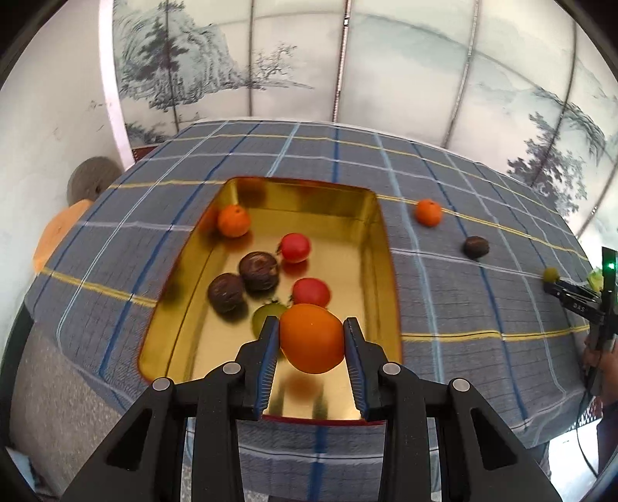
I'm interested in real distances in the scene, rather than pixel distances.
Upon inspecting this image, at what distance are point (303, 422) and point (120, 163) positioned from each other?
1.947 meters

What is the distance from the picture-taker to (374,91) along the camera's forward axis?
2.376 feet

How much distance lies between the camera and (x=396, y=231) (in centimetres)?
28.6

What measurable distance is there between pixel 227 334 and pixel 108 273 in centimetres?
18.2

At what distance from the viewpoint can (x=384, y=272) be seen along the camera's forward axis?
0.661ft

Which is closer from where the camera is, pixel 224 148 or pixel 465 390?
pixel 465 390

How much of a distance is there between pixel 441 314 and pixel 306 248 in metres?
0.153

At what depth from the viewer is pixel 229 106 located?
1.000m

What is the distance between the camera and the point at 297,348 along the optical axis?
0.107m

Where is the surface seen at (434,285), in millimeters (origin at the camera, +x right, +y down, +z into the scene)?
(137, 26, 234)

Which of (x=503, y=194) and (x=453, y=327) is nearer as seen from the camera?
(x=453, y=327)

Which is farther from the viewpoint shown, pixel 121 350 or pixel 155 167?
pixel 155 167

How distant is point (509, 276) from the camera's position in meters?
0.253

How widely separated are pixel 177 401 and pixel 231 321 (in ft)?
0.449

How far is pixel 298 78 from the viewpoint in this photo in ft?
2.576

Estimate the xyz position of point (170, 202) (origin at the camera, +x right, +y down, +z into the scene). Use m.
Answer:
(-0.206, -0.088, 0.300)

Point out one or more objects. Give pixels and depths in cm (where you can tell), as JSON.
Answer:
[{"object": "green fruit", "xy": [265, 312]}, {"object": "big orange fruit", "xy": [312, 340], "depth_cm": 10.6}, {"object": "loose mandarin", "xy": [428, 212], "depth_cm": 28.5}, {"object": "gold tin tray", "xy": [381, 247], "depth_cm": 21.9}]

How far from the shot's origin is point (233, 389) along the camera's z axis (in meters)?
0.067
